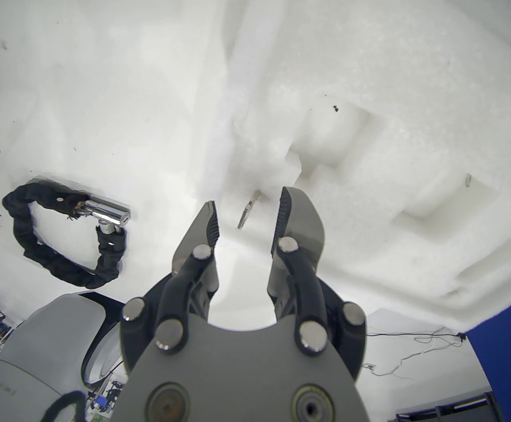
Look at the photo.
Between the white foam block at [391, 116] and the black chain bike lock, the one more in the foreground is the white foam block.
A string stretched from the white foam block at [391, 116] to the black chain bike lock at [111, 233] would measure 29cm.
